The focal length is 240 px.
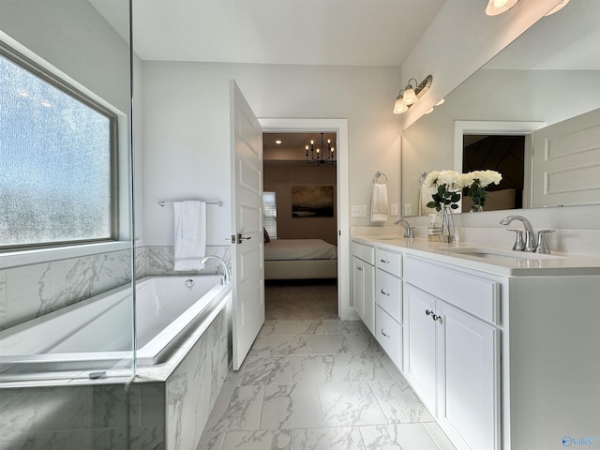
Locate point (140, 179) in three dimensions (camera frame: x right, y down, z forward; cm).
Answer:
(-155, -44, 230)

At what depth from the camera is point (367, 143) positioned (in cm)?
244

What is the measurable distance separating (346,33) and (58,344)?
2705 millimetres

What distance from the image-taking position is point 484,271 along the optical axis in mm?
793

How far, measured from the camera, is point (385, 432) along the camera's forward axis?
113 cm

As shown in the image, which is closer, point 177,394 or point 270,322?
point 177,394

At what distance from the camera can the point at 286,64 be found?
2350 mm

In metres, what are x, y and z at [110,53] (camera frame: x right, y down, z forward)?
(-1.07, -0.97, 1.35)

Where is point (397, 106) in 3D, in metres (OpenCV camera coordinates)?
(0.90, -1.09, 2.18)

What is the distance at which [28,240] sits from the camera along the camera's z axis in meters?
1.07

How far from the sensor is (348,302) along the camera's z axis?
2.41m

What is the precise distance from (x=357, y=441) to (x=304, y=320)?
134 centimetres

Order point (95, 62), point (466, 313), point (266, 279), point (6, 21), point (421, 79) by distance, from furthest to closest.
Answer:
point (266, 279), point (421, 79), point (95, 62), point (6, 21), point (466, 313)

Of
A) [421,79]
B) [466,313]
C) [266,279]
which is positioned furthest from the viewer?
[266,279]

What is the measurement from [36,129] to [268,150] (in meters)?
4.70

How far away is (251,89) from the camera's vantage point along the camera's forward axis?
2.36 meters

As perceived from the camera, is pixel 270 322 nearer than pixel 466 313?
No

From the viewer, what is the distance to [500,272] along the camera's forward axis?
732mm

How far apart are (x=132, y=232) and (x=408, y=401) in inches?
67.5

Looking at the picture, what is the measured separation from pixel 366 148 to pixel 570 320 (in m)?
2.03

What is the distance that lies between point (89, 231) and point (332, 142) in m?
4.54

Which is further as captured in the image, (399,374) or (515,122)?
(399,374)

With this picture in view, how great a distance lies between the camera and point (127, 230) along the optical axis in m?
1.23
